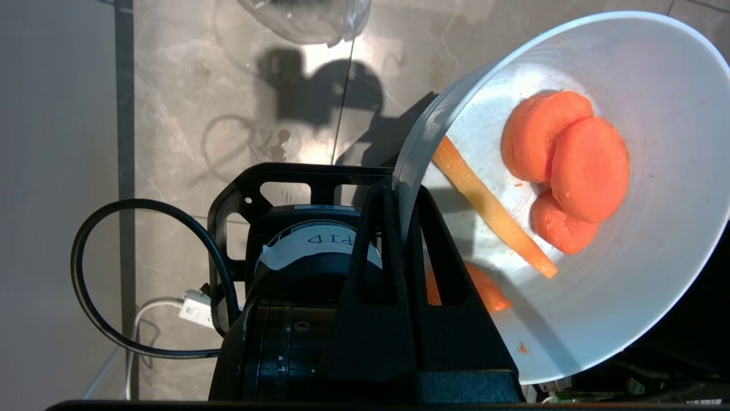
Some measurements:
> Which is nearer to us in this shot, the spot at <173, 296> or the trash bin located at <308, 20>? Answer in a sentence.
Depth-wise, of the spot at <173, 296> and the trash bin located at <308, 20>, the nearer is the trash bin located at <308, 20>.
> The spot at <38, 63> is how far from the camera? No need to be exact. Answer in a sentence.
The depth at the spot at <38, 63> is 383 mm.
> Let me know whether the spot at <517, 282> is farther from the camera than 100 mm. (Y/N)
Y
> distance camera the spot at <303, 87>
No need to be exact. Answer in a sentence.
The depth of the spot at <303, 87> is 660 mm.
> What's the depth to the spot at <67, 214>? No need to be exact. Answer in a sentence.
The spot at <67, 214> sits 476 mm from the camera.
